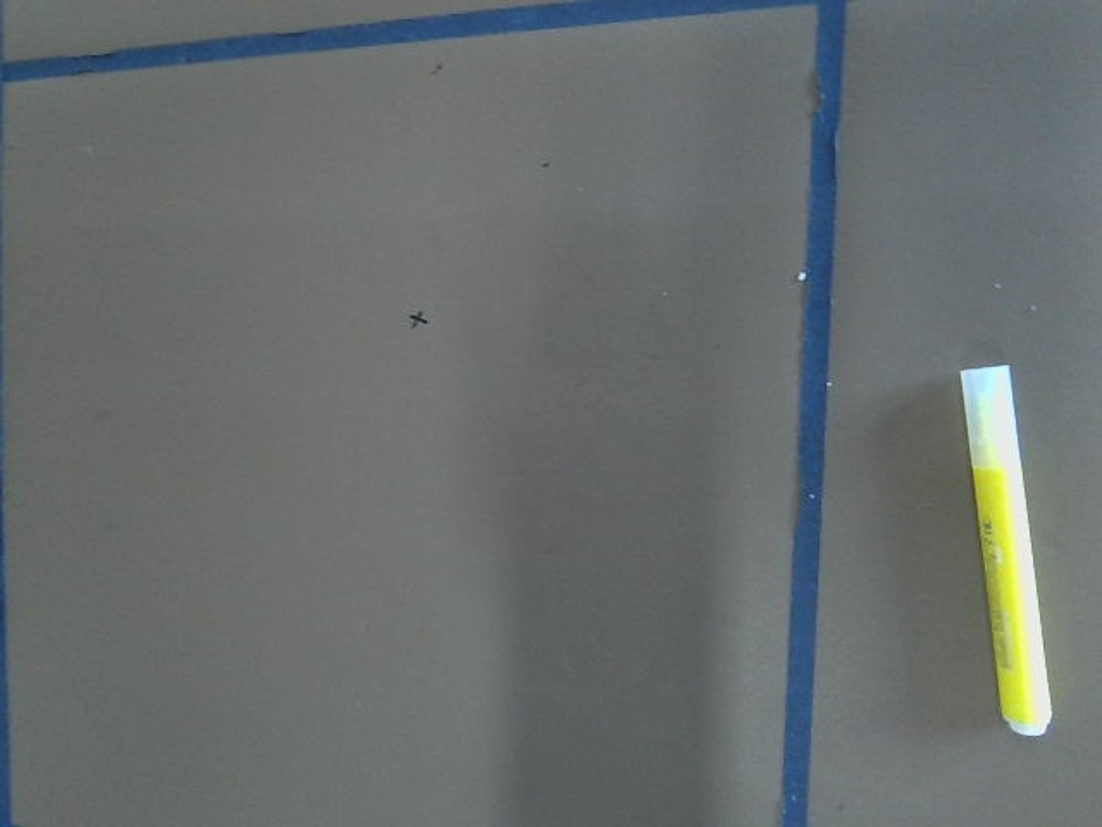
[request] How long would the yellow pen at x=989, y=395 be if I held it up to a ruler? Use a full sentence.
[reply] Based on the photo, the length of the yellow pen at x=989, y=395 is estimated at 13.3 centimetres.
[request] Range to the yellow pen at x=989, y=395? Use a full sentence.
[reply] The yellow pen at x=989, y=395 lies at roughly 28.6 centimetres from the camera.
